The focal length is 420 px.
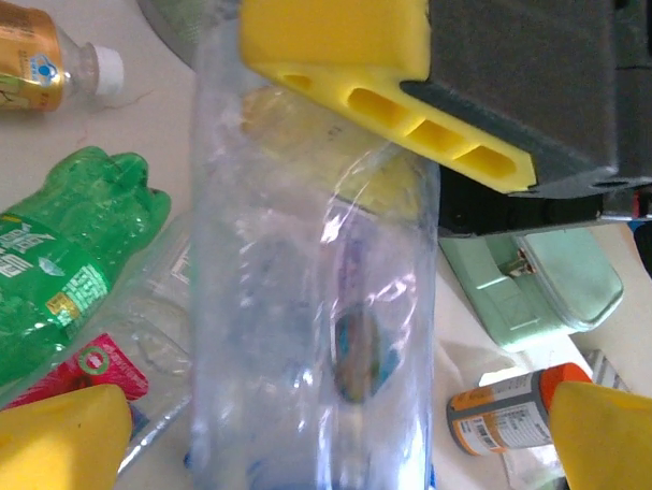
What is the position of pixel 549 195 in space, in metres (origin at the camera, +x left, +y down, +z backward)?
(-0.044, -0.010, -0.081)

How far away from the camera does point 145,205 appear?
226 mm

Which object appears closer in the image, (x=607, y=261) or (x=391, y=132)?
(x=391, y=132)

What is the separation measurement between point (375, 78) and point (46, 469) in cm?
8.3

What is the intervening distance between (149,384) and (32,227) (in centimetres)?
8.6

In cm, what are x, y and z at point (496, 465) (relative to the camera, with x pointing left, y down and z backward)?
(-15.1, 19.5, -36.6)

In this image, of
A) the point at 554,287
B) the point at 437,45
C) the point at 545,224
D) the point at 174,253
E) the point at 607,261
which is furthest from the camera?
the point at 607,261

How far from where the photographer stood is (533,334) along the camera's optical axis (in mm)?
432

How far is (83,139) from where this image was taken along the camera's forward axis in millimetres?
284

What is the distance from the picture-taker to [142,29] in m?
0.369

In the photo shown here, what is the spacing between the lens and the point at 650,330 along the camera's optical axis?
0.571m

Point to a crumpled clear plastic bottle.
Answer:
(310, 315)

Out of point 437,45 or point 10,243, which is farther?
point 10,243

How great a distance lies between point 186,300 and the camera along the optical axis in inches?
8.20

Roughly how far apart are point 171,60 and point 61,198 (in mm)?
222

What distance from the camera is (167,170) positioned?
31.2 cm

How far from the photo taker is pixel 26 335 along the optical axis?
0.170 meters

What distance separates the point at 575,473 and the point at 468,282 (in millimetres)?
383
